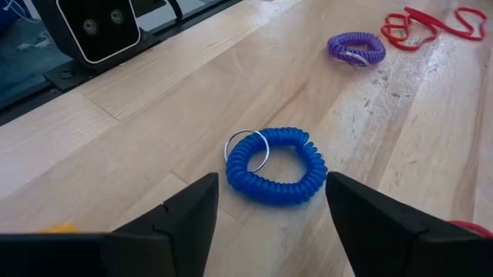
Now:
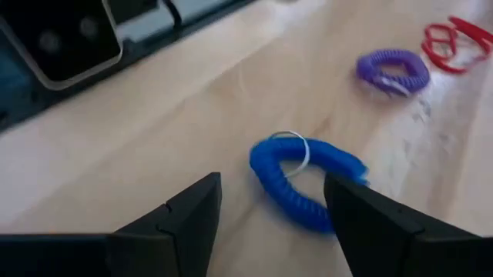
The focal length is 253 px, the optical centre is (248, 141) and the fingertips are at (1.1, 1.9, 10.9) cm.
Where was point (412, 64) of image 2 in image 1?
[371, 42]
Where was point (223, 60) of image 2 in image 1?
[218, 44]
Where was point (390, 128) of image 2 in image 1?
[354, 90]
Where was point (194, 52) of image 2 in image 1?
[194, 40]
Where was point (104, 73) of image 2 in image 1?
[127, 57]
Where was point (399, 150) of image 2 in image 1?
[359, 105]
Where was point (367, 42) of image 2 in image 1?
[336, 29]
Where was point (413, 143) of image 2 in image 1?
[371, 100]
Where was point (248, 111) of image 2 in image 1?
[242, 80]
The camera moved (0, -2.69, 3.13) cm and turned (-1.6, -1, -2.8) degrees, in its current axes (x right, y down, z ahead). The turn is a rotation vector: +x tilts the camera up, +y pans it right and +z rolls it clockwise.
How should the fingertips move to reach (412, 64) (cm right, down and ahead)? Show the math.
Same point in image 1: (371, 42)
Lens distortion: small
With the camera's turn undone = (371, 42) rotated by (1.6, 1, 2.8) degrees = (383, 39)
Shift in x = 383 − 412 = -29 px
Pixels from centre = 383 − 248 = 135 px
Depth = (focal length × move right − pixels from centre × move ahead) / shift = (253 × 0 − 135 × 3.13) / (-29) = (0 − 422.55) / (-29) = -422.55 / (-29) = 14.6 cm
Right of the camera = (x − centre x) × depth / focal length = (412 − 248) × 14.6 / 253 = 9.5 cm
Down from the camera = (y − centre y) × depth / focal length = (64 − 141) × 14.6 / 253 = -4.4 cm
Offset = (right, down, depth) − fingertips = (9.5, -4.4, 14.6) − (1.1, 1.9, 10.9) = (8.4, -6.3, 3.7) cm
Would closing now pinch that exact spot? no
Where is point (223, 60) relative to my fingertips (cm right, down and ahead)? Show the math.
Same point in image 1: (218, 44)
Lens distortion: small
With the camera's turn undone = (218, 44) rotated by (1.6, 1, 2.8) degrees = (227, 35)
Shift in y = 35 − 60 = -25 px
Pixels from centre = 35 − 141 = -106 px
Depth = (focal length × move down − pixels from centre × move ahead) / shift = (253 × (-2.69) − (-106) × 3.13) / (-25) = (-680.57 − (-331.78)) / (-25) = -348.79 / (-25) = 14.0 cm
Right of the camera = (x − centre x) × depth / focal length = (223 − 248) × 14.0 / 253 = -1.4 cm
Down from the camera = (y − centre y) × depth / focal length = (60 − 141) × 14.0 / 253 = -4.5 cm
Offset = (right, down, depth) − fingertips = (-1.4, -4.5, 14.0) − (1.1, 1.9, 10.9) = (-2.5, -6.4, 3.1) cm
Would closing now pinch that exact spot? no
